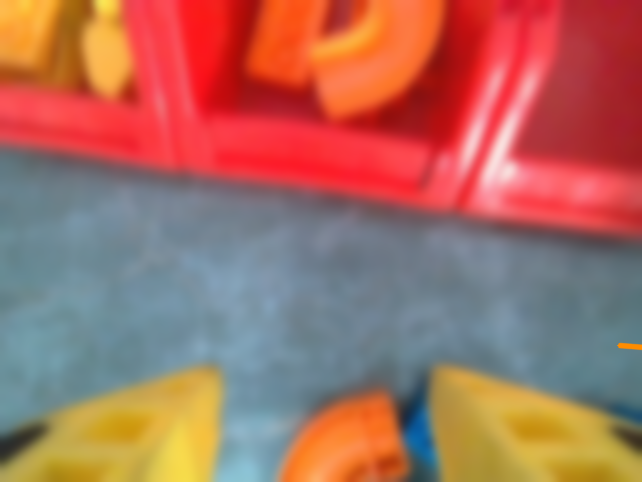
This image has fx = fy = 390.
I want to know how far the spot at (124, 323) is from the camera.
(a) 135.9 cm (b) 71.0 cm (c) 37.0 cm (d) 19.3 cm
d

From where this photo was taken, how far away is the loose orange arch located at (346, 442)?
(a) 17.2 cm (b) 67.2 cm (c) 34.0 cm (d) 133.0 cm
a

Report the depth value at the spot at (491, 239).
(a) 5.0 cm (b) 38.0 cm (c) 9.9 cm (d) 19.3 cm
d

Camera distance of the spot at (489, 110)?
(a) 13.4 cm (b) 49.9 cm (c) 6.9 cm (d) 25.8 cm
a

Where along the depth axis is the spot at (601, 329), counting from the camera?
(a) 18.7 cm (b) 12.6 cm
a

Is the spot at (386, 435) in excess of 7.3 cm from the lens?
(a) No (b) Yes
b

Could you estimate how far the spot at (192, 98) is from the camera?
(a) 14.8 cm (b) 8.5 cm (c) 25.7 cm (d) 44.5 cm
a

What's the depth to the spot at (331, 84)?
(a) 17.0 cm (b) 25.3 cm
a

